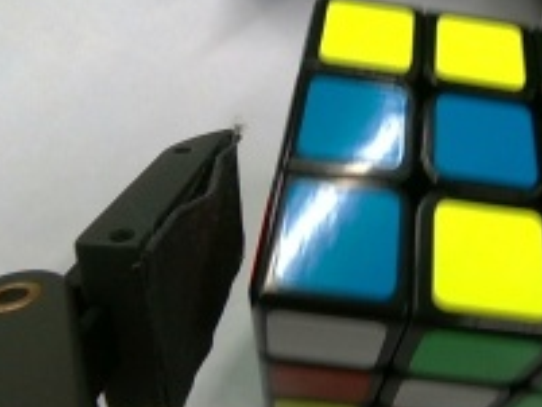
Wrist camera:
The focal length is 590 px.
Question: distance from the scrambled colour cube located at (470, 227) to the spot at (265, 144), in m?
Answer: Approx. 0.090 m

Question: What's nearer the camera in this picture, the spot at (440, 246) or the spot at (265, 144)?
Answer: The spot at (440, 246)

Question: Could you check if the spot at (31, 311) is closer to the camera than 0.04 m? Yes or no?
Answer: No

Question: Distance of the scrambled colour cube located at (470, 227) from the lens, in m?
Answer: Approx. 0.069 m

